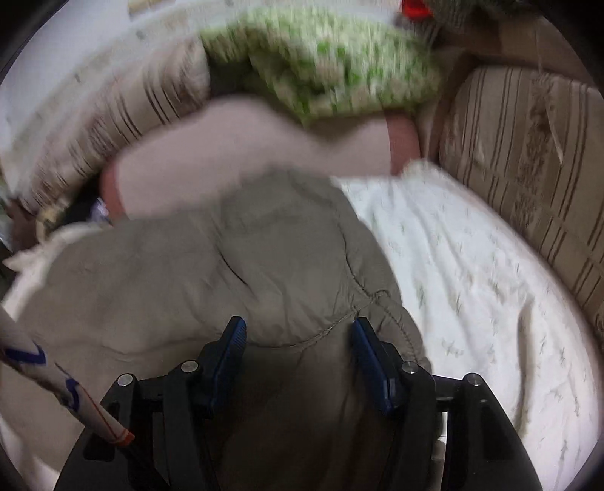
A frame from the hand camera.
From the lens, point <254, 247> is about 0.150 m away.
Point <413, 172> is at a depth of 0.430 m.
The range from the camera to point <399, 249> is 0.267 m.
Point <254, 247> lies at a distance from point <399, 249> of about 0.193 m.
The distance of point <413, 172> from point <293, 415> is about 0.498 m.
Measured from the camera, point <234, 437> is 0.078 m away.
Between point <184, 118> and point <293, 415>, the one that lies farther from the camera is point <184, 118>.
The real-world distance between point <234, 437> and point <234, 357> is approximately 0.040 m.
